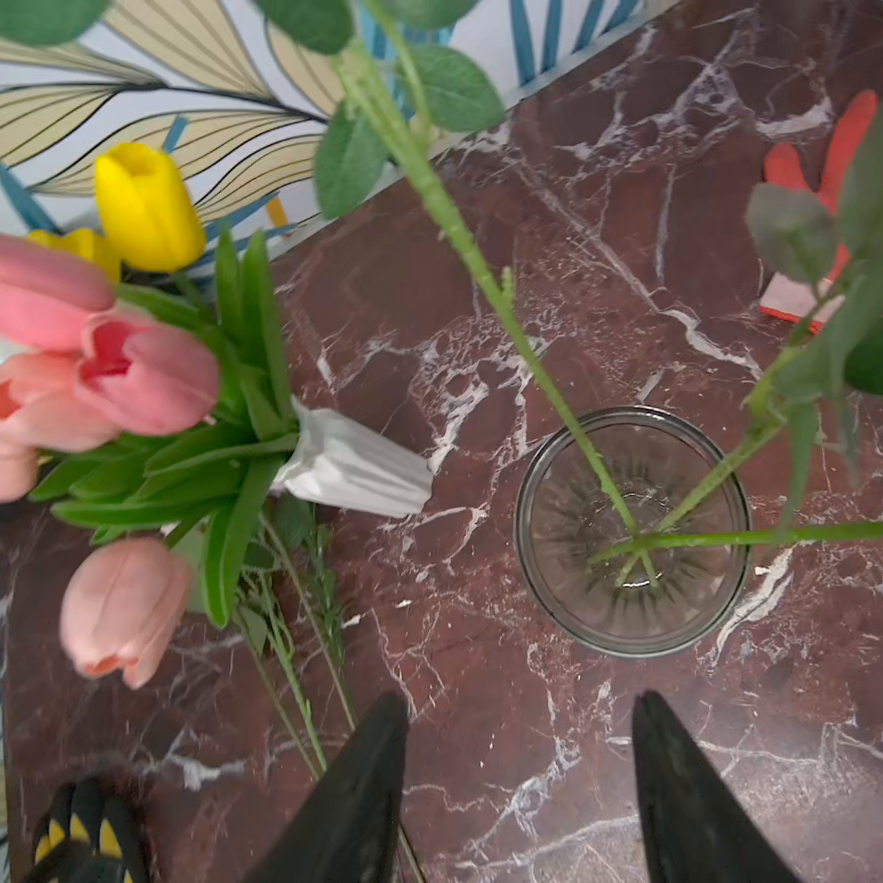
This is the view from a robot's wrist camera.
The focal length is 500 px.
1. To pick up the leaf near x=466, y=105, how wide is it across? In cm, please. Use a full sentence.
A grasp on the leaf near x=466, y=105 requires a jaw opening of about 1.9 cm.
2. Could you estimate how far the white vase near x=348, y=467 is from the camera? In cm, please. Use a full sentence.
The white vase near x=348, y=467 has a depth from the camera of 33.5 cm.
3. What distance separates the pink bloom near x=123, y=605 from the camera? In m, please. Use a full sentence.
In camera coordinates, the pink bloom near x=123, y=605 has a depth of 0.166 m.
